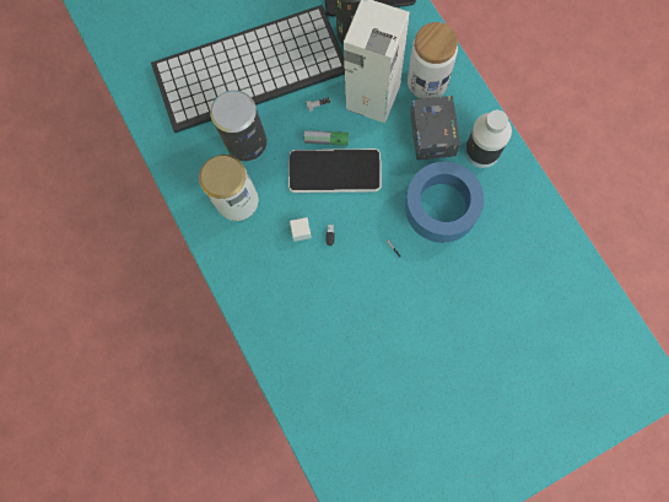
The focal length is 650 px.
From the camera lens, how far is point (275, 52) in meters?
1.075

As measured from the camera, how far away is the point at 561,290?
98.1 cm

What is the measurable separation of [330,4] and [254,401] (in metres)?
0.964

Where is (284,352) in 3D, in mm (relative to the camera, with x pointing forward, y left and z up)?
(976, 75, -152)

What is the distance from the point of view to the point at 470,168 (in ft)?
3.382

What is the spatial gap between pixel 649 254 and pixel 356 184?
1.015 meters

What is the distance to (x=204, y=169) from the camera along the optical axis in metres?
0.917

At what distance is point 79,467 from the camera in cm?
159.9

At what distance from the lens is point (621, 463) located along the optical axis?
5.087 ft

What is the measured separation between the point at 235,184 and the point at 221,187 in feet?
0.062

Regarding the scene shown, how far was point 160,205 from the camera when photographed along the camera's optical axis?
1.743m

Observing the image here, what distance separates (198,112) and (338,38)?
0.263m

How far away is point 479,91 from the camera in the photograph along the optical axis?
3.479ft

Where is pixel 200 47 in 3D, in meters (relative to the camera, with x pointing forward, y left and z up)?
(1.082, 0.221, 0.337)

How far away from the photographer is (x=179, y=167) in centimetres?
105.0

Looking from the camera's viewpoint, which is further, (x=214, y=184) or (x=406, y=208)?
(x=406, y=208)

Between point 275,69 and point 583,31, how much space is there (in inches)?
44.95

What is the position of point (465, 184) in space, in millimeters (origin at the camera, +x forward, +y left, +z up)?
(977, -198, 100)

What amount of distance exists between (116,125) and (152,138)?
814mm
